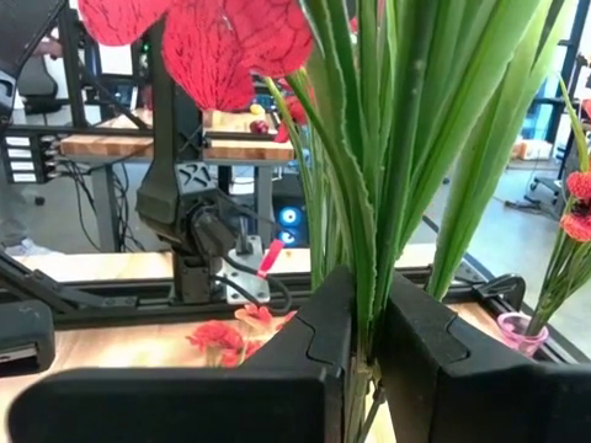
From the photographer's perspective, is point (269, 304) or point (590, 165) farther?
point (269, 304)

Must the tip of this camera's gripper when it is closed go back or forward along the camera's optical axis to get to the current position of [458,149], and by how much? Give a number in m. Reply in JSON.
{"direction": "back", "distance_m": 0.022}

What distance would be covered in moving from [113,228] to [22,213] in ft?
5.738

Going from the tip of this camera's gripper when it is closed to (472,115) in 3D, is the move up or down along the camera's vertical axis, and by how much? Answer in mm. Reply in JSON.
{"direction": "up", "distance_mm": 40}

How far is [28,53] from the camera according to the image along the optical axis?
0.973 ft

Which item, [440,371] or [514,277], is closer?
[440,371]

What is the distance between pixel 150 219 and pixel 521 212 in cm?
356.2

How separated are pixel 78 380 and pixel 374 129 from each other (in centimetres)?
6.8

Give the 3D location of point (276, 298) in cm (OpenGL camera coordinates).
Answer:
(-2.2, -9.4, -49.3)

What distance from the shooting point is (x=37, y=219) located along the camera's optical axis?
2688 mm

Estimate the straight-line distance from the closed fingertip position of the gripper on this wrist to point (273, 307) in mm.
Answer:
388

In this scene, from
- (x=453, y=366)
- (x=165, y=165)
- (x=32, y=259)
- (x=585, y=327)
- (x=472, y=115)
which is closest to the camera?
(x=453, y=366)

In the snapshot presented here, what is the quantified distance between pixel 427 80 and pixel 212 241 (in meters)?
0.379

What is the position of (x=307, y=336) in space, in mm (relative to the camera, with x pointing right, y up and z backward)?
(2, -19, -67)

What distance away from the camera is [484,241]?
2705 millimetres

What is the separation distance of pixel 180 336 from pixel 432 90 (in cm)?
42.9

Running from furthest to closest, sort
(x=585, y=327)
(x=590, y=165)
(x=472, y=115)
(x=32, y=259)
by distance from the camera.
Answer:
(x=585, y=327) → (x=32, y=259) → (x=590, y=165) → (x=472, y=115)

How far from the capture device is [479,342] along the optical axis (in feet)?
0.205

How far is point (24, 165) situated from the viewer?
1.442 metres

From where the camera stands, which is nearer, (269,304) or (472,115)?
(472,115)

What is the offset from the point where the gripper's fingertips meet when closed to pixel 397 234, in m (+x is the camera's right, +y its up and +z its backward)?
(0.002, 0.015, 0.021)

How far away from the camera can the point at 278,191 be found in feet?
6.815

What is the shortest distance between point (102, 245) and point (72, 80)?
577 mm

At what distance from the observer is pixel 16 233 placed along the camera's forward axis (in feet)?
8.071

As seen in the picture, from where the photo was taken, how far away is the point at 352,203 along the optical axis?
0.282ft

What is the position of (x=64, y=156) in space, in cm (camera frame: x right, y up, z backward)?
(-81.6, 23.0, -148.3)

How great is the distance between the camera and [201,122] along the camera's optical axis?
0.417 m
